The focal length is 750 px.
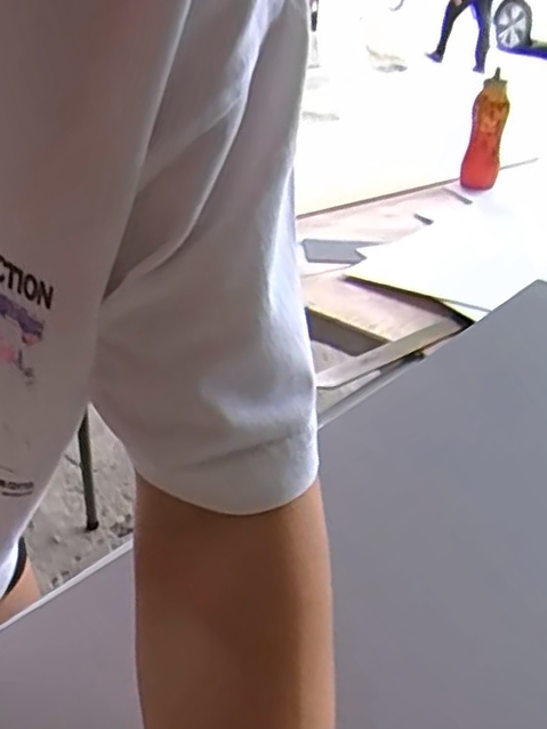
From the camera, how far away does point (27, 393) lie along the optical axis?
261mm

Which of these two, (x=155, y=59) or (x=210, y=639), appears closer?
(x=155, y=59)

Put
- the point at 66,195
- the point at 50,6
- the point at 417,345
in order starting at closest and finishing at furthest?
the point at 50,6, the point at 66,195, the point at 417,345

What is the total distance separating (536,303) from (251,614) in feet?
2.107

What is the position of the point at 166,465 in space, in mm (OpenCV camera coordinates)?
(-38, 35, 261)

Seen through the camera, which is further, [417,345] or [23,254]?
[417,345]

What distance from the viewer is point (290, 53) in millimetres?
239

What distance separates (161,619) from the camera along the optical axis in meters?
0.278

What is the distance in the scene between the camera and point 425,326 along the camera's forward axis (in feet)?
2.675

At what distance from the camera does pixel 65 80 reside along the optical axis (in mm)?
209

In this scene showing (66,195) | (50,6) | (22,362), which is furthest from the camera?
(22,362)

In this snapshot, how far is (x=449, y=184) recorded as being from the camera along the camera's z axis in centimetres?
128.3

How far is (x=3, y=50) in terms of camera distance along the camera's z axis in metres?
0.207

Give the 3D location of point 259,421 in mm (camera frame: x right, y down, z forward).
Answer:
(-5, 20, 258)

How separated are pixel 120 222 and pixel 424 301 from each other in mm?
669

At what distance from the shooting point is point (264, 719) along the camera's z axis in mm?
250

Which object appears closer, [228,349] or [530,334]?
[228,349]

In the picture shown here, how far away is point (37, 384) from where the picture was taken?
257 millimetres

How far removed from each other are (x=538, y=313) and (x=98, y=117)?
0.678 meters

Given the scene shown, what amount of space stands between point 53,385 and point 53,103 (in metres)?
0.091

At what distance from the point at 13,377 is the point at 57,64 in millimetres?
106

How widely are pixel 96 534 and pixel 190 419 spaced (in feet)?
4.540

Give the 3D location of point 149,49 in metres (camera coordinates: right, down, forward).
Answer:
(-0.033, -0.082, 0.204)
